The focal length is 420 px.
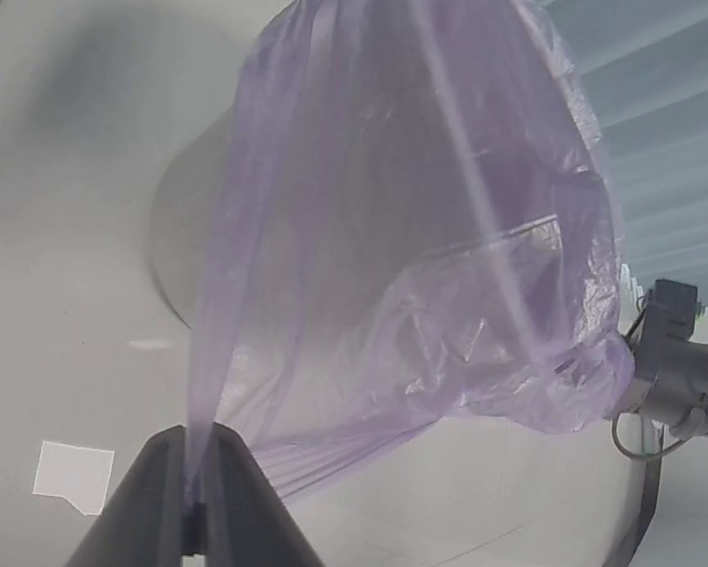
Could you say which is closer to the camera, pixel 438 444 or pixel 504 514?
pixel 438 444

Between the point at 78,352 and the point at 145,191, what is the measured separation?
0.128 meters

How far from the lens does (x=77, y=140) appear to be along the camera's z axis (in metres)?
0.240

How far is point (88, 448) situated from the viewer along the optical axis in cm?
23.2

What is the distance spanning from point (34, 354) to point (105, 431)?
0.071m

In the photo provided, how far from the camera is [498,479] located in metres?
0.680

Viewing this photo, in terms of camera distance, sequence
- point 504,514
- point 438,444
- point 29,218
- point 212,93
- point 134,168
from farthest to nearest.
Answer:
point 504,514, point 438,444, point 212,93, point 134,168, point 29,218

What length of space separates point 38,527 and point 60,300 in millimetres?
151

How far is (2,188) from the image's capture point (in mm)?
198

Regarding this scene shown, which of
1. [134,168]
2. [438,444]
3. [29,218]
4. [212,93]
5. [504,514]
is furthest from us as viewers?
[504,514]

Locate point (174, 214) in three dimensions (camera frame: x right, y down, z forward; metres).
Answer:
(-0.133, -0.051, 0.297)

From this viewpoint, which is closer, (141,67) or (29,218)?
(29,218)

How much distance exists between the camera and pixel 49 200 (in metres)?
0.223

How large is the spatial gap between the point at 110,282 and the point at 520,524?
80.6 centimetres

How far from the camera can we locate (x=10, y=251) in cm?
20.1

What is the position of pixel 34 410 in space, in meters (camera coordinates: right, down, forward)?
(-0.185, 0.088, 0.207)

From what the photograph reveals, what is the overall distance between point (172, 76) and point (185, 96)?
0.071ft

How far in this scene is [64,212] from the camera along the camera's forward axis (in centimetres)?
23.1

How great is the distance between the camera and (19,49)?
20.4 centimetres

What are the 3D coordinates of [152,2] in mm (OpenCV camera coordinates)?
(-163, -253, 295)

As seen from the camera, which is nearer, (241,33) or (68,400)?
(68,400)

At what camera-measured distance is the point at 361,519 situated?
0.435 meters

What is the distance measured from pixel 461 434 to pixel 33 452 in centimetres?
52.9
